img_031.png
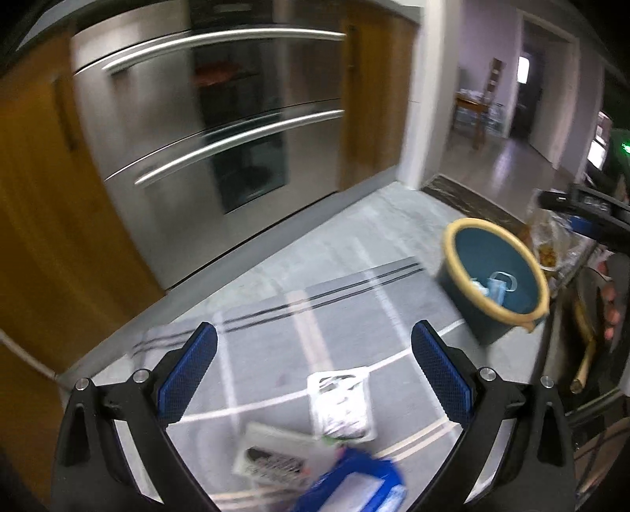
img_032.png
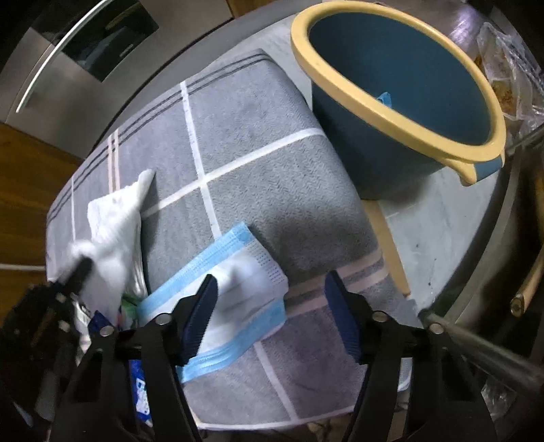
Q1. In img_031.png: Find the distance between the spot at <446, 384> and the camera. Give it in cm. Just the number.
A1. 7.1

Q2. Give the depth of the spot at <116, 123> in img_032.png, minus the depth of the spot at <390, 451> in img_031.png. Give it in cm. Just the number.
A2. 19.9

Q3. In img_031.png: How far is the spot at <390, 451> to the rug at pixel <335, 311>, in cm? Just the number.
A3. 20.9

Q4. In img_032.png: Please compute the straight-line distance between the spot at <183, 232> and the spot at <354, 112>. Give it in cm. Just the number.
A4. 16.5

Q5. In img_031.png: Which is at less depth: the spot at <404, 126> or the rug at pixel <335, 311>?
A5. rug at pixel <335, 311>

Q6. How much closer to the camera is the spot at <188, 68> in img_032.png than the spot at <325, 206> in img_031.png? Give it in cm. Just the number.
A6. 34.3

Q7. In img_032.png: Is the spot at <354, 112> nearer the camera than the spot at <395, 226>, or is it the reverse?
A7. spot at <354, 112>

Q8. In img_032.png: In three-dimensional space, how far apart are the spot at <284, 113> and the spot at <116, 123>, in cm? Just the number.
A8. 52.9

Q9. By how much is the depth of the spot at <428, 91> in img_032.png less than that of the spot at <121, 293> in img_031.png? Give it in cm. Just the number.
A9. 20.1

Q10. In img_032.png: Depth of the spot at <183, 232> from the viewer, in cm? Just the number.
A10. 17.0

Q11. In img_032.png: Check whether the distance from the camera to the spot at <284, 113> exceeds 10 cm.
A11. yes

